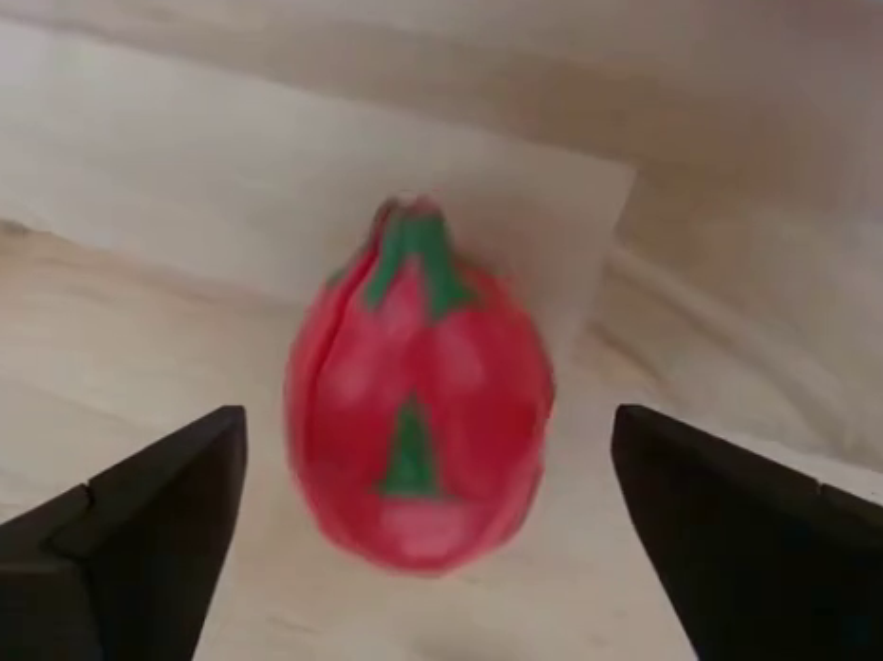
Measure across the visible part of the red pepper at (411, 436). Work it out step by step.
Physical size ≈ 6.2 cm
Edges: (391, 568), (445, 227)
Size in pixels = √((445 - 391)² + (568 - 227)²) = 345 px
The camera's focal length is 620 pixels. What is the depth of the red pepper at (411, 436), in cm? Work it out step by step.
Depth = focal length × physical size / size in pixels = 620 × 6.2 / 345 = 11.1 cm
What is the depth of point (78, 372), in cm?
15.7
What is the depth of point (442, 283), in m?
0.104
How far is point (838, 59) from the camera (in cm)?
9.7
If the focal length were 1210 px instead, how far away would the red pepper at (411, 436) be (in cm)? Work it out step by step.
Depth = focal length × physical size / size in pixels = 1210 × 6.2 / 345 = 21.7 cm
